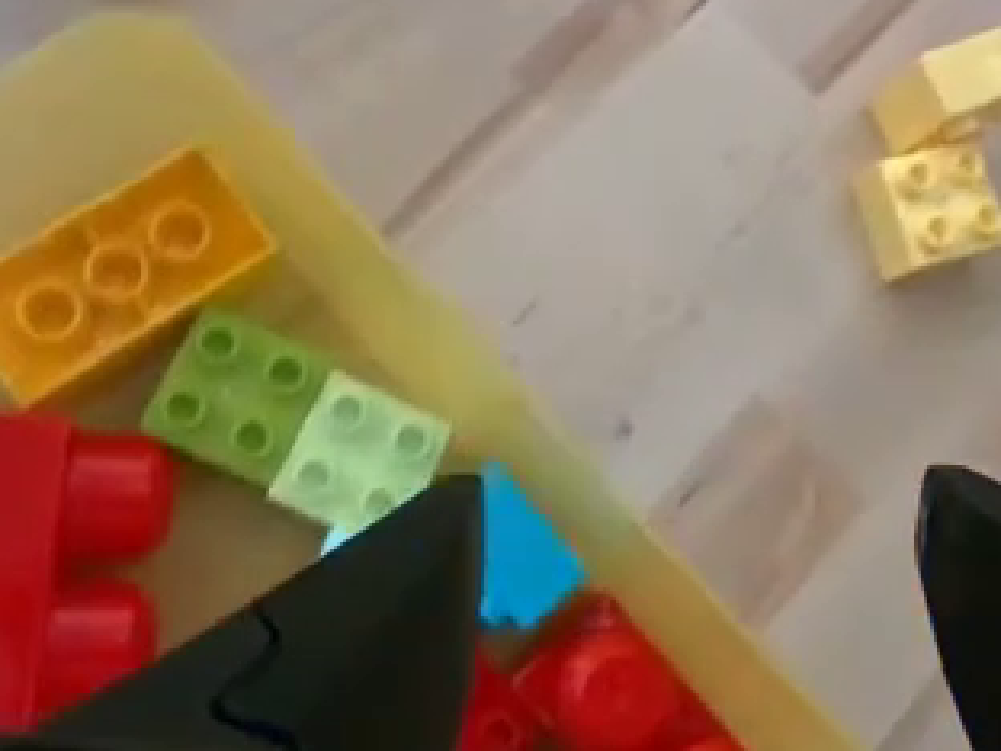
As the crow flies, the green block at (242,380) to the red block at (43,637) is 6.6 centimetres.
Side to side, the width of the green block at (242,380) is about 3.1 centimetres.
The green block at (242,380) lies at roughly 23.8 centimetres from the camera.
